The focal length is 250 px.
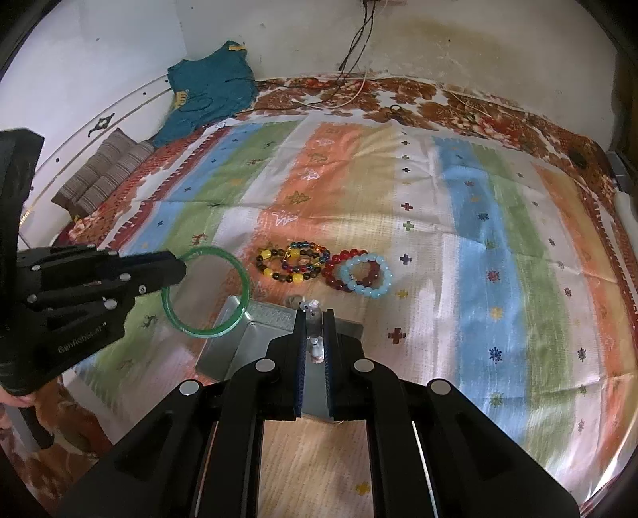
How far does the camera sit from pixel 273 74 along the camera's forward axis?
862mm

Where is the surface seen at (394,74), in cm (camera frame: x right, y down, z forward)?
(29.4, -72.7, 71.9)

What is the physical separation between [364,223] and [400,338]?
7.02 inches

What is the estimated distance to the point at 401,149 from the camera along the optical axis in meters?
0.49

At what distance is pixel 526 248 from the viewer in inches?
12.28

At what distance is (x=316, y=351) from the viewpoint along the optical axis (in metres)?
0.13

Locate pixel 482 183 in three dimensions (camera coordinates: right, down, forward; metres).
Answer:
(0.347, -0.164, 0.417)

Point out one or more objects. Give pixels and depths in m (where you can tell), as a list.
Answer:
- tin (255, 319): 0.269 m
- pale bead bracelet (313, 309)
- bangle (207, 293)

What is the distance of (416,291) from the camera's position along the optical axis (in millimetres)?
292

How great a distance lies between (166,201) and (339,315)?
18.12 inches

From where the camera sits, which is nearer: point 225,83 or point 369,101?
point 369,101

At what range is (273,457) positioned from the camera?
7.18 inches

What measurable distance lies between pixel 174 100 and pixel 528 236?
50.64 inches

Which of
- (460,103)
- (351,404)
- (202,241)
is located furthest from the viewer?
(460,103)

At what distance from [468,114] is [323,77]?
58.9cm

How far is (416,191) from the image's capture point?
0.40 meters

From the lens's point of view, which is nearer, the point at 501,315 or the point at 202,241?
the point at 501,315

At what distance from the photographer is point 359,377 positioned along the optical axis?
0.07 metres
